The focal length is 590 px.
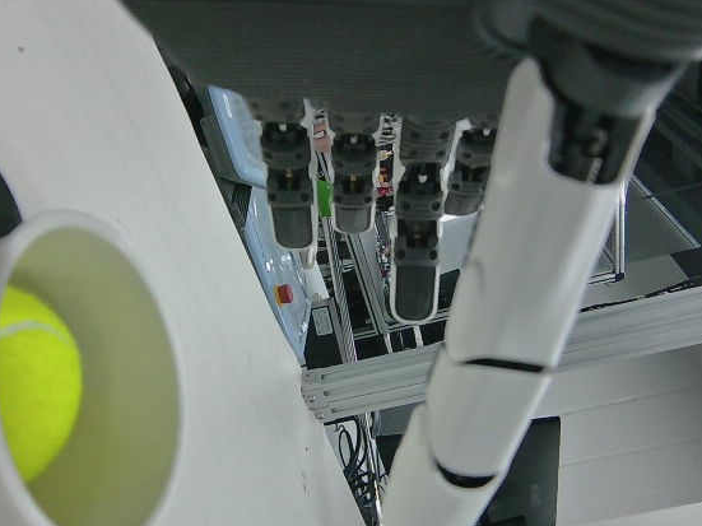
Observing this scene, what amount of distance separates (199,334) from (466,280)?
39.6 centimetres

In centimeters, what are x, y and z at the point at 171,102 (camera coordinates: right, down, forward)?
(-15.4, -13.8, 50.5)

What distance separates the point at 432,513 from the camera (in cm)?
10.3

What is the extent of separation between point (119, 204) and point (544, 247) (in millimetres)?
351

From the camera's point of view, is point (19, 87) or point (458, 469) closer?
point (458, 469)

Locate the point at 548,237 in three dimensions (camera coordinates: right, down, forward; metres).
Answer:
(0.025, -0.003, 0.075)

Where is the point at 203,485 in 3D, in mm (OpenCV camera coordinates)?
(-101, 152, 403)

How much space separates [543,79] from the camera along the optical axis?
0.070 m

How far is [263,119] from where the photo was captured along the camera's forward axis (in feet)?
0.533

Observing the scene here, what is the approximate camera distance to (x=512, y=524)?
1203mm

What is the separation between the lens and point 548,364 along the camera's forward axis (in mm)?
85

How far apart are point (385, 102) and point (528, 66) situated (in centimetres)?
2.6

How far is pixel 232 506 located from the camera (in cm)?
44.2

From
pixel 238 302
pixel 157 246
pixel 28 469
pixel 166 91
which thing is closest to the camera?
pixel 28 469

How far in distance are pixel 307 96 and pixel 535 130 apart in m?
0.037

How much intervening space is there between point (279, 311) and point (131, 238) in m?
0.491

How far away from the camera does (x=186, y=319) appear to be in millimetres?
439

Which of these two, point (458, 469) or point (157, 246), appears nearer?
point (458, 469)

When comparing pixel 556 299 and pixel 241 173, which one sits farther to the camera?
pixel 241 173

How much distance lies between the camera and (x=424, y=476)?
0.100 m

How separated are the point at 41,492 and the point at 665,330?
0.618 metres

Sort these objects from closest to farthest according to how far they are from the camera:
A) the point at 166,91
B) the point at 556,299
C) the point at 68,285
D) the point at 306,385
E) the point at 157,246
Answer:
the point at 556,299
the point at 68,285
the point at 157,246
the point at 166,91
the point at 306,385

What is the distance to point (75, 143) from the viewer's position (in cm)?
34.4
